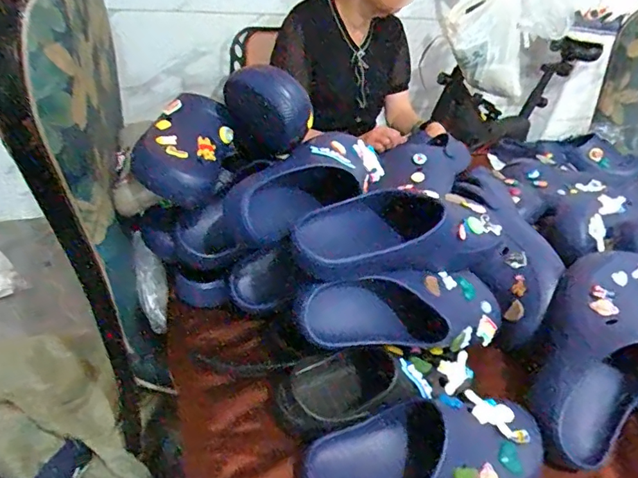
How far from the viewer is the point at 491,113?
221.6cm

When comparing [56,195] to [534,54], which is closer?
[56,195]

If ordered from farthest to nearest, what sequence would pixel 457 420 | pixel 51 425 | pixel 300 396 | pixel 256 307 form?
1. pixel 51 425
2. pixel 256 307
3. pixel 300 396
4. pixel 457 420

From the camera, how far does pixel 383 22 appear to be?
46.77 inches

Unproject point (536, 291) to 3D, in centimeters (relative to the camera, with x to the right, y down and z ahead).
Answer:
(30.4, 7.3, 67.8)

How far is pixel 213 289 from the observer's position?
689mm

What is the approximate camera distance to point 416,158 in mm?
811

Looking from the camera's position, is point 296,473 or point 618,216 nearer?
point 296,473

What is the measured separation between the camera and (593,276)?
63.3 cm

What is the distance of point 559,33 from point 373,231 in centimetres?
142.3

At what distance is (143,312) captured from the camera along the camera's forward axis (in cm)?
73.2

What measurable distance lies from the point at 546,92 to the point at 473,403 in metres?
2.00

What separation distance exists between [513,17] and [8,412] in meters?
1.79

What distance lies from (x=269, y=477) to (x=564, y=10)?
5.527 feet

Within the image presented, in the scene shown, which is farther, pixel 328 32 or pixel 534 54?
pixel 534 54

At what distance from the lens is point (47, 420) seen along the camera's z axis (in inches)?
37.39

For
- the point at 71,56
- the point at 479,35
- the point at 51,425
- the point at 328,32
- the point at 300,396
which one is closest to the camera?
the point at 71,56

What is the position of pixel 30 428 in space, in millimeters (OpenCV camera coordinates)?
(-589, 388, 931)

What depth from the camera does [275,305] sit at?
0.70 m

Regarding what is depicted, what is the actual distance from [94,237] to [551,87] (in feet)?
7.16

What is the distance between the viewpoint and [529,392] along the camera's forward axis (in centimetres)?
60.0

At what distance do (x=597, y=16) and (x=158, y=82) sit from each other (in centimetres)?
178.8

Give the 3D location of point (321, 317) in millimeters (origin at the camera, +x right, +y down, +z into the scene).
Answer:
(3, 92, 550)
